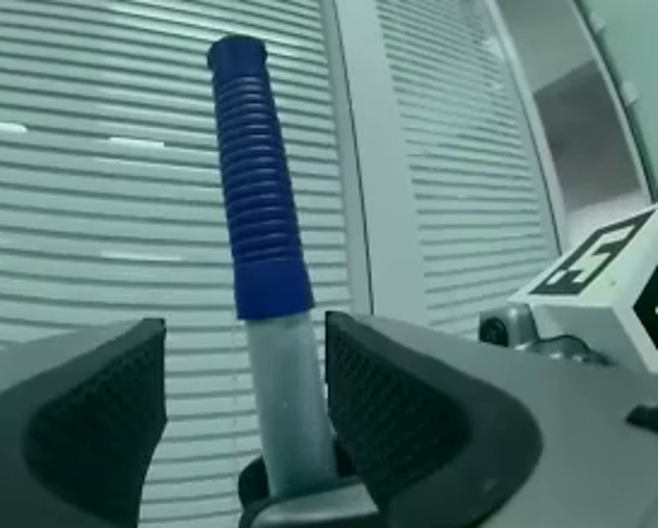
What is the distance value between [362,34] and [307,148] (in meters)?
0.235

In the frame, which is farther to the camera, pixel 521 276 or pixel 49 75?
pixel 521 276

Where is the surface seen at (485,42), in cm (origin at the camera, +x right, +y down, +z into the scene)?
(39.8, -49.0, 75.0)

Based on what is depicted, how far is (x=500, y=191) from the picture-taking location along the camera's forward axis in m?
0.682

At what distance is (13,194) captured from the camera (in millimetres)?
297

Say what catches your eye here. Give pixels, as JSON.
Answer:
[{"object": "pole", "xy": [280, 401]}]

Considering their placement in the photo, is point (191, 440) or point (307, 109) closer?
point (191, 440)

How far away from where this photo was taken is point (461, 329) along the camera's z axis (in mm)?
592

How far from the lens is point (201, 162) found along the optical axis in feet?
1.355

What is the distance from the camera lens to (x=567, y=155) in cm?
125.2

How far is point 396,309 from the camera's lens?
50.3cm

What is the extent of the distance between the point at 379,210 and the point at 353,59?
24.3 cm

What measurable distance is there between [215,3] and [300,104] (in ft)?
0.684

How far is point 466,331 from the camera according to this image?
598 millimetres

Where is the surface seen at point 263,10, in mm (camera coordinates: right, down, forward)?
(-89, -392, 471)

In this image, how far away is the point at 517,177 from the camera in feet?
2.363

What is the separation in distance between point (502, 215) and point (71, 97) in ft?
2.376

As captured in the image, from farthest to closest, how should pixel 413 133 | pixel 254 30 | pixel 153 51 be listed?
pixel 413 133 → pixel 254 30 → pixel 153 51
